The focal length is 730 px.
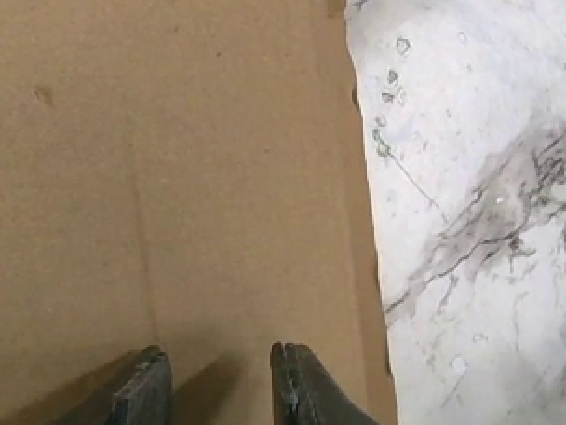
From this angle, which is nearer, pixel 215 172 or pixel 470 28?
pixel 215 172

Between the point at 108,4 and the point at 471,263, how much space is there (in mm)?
171

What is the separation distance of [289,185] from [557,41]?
180mm

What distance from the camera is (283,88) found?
16.8 centimetres

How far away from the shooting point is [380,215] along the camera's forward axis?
24.7cm

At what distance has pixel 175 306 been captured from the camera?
149mm

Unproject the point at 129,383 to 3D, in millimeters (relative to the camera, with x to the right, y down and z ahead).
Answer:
(-25, 28, 115)

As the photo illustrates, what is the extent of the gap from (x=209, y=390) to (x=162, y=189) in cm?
4.4

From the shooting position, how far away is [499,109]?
0.917ft

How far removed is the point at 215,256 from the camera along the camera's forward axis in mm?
155

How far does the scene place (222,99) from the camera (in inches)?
6.23

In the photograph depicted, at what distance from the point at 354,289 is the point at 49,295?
75 millimetres

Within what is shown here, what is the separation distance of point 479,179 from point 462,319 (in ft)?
0.169

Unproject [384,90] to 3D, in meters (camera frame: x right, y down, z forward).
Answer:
(0.034, -0.041, 0.251)

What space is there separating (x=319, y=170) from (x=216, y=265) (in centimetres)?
3.5

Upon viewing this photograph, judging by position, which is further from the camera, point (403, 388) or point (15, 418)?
point (403, 388)

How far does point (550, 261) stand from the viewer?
291mm

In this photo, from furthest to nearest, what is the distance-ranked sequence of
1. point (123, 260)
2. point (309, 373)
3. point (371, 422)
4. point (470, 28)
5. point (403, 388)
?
1. point (470, 28)
2. point (403, 388)
3. point (123, 260)
4. point (309, 373)
5. point (371, 422)

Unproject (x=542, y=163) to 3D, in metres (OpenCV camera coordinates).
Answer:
(0.101, -0.019, 0.290)

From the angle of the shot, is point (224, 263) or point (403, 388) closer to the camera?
point (224, 263)

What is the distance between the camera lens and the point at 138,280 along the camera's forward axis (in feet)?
0.473

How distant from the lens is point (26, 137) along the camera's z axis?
0.133 metres

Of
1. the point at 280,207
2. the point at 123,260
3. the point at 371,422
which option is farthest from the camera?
the point at 280,207
